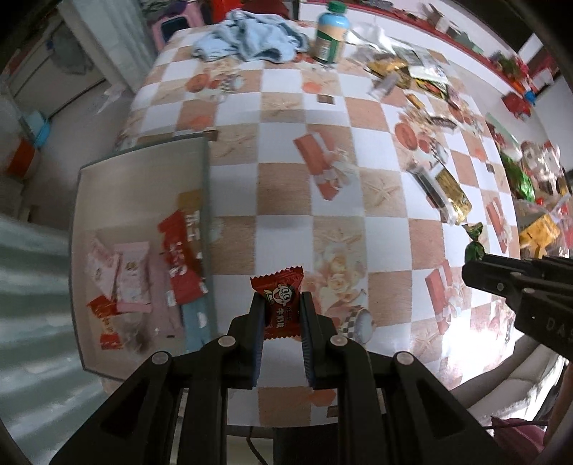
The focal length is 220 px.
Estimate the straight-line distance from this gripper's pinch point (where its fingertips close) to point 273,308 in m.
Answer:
0.015

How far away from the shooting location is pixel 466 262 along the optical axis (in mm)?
123

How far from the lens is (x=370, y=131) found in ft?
0.892

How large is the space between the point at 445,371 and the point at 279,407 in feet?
0.808

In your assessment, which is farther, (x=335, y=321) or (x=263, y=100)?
(x=263, y=100)

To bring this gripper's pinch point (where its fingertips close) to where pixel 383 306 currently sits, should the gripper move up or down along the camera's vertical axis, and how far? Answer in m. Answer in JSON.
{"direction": "down", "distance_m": 0.040}

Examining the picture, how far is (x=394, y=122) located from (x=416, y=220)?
0.162 meters

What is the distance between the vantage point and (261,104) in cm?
27.5

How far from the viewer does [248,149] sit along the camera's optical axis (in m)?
0.262

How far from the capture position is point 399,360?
0.207 ft

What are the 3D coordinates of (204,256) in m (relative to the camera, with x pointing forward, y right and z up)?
(0.223, -0.082, -0.014)

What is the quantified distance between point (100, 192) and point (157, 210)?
119mm

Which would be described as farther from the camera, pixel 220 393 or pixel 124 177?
pixel 124 177

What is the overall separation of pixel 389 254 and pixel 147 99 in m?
0.458

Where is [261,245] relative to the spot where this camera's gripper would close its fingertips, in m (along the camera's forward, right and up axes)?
(0.113, -0.023, 0.032)

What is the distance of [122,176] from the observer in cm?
24.3

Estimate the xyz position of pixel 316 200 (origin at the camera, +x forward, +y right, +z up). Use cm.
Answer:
(25.3, 4.0, 5.0)

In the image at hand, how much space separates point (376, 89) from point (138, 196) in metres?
0.406

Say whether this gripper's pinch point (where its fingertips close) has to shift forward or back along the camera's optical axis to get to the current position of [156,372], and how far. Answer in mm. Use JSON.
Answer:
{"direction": "back", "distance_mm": 74}

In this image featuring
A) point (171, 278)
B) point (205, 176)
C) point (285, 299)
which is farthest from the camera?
point (205, 176)

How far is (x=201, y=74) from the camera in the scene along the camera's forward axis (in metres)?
0.286

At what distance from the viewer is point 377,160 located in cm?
26.4

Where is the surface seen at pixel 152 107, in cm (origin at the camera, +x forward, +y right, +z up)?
(27.1, -21.9, 22.9)

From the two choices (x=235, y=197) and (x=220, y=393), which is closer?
(x=220, y=393)

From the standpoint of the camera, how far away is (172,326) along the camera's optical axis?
0.691 feet

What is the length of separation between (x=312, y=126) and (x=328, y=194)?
0.340 ft

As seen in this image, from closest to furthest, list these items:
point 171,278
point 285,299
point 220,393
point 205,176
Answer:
point 220,393 → point 285,299 → point 171,278 → point 205,176
